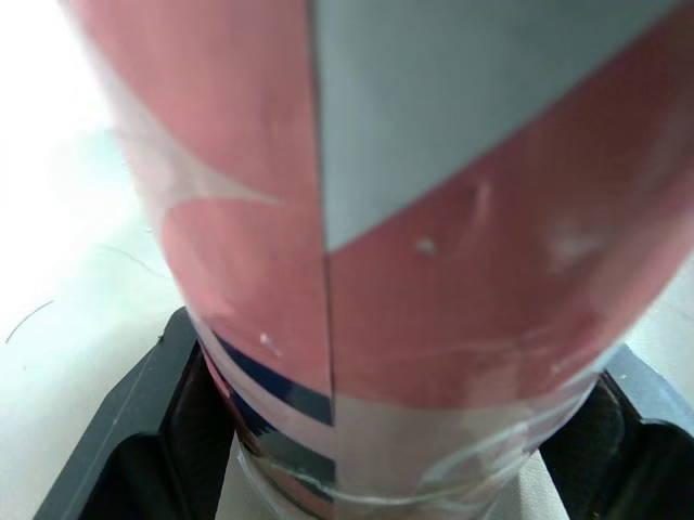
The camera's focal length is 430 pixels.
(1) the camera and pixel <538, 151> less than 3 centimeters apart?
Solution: No.
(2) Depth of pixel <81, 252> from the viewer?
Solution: About 11.9 centimeters from the camera.
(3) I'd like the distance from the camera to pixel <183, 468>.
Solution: The camera is 6.3 centimeters from pixel <183, 468>.
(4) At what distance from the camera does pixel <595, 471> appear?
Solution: The camera is 6.5 centimeters from pixel <595, 471>.
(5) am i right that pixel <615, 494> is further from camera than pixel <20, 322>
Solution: No.
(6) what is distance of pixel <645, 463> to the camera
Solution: It's roughly 6.0 centimeters from the lens.
